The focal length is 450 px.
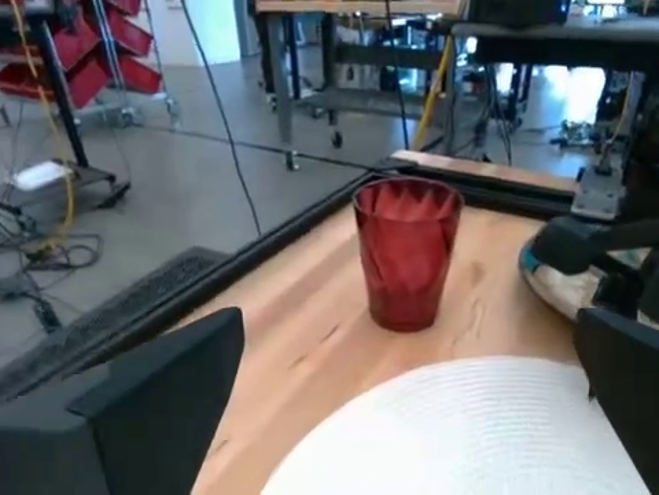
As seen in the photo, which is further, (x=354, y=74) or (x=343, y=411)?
(x=354, y=74)

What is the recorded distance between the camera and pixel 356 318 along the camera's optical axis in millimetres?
413

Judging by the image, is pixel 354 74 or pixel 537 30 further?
pixel 354 74

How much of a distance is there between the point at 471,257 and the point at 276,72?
9.312 feet

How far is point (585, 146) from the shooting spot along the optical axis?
137.10 inches

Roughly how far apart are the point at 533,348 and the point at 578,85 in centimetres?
471.9

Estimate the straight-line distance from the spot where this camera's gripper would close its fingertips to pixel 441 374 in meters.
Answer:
0.257

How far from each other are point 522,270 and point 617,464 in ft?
0.678

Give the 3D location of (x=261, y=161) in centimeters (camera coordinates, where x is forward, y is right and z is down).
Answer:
(333.6, -48.8, -62.9)

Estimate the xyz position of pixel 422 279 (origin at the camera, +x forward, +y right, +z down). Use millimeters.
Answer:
(364, 78, 27)

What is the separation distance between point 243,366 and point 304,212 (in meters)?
0.259

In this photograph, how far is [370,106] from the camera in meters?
3.126

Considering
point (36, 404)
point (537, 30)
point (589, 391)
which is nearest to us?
point (36, 404)

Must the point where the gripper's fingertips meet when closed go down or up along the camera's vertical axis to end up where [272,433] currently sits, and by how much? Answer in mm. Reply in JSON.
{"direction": "down", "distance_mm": 108}

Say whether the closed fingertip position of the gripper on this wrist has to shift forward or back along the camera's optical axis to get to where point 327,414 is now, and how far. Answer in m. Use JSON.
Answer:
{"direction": "forward", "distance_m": 0.212}

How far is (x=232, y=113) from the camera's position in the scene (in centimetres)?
438.4

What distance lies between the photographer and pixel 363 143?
3.548 meters

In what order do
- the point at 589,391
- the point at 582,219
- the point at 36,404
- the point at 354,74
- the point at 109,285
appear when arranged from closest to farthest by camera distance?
the point at 36,404 < the point at 589,391 < the point at 582,219 < the point at 109,285 < the point at 354,74

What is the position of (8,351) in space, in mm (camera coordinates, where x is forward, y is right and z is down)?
(1687, -1137, 371)

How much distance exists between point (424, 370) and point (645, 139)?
35.2 cm

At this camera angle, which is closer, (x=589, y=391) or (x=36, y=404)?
(x=36, y=404)

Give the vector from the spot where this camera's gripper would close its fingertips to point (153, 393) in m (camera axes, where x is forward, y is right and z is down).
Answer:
(-0.035, -0.048, 0.003)

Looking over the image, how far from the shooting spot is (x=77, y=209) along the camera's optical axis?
272.0 centimetres

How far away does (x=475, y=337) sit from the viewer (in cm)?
37.8

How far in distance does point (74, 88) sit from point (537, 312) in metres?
4.388

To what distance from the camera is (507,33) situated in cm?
77.8

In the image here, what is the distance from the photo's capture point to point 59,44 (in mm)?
3739
